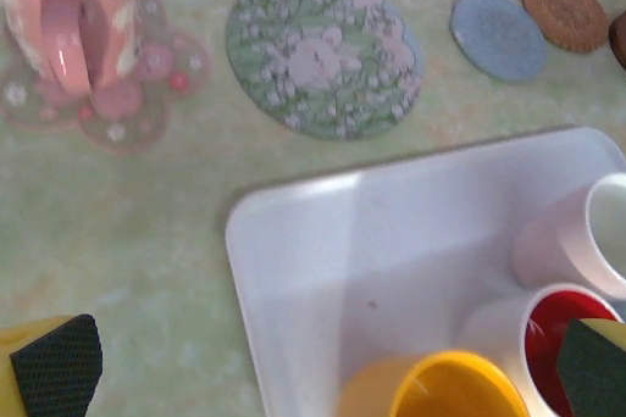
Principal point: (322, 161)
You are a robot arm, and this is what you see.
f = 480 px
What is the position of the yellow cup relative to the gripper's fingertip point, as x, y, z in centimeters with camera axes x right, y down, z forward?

(7.8, 12.4, 20.9)

